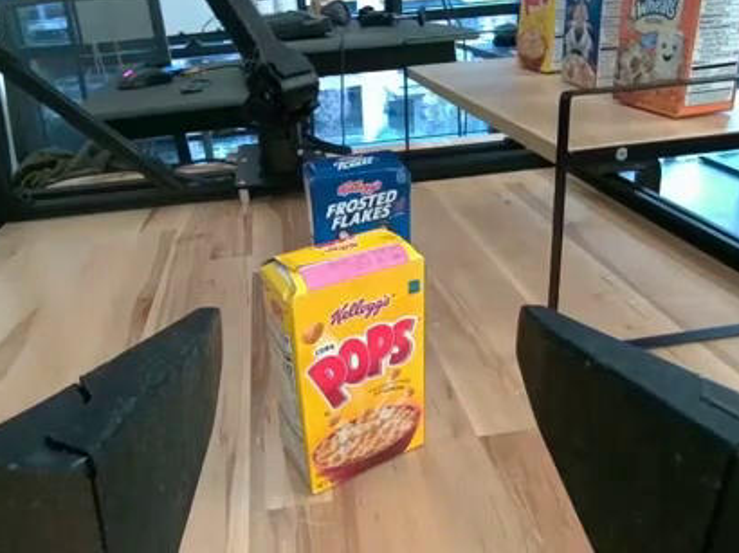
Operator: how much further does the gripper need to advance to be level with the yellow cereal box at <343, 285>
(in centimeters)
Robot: 14.9
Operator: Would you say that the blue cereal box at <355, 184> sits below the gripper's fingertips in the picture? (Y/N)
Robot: N
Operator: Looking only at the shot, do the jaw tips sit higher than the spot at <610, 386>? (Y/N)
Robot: Y
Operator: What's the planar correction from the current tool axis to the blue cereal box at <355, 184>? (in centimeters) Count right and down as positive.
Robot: (1.4, 6.2)
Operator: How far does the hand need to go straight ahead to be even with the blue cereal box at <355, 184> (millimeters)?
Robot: 312
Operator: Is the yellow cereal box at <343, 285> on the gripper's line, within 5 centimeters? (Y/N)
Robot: N
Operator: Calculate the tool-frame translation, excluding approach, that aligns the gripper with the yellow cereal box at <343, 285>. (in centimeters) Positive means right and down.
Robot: (-0.1, 6.4)
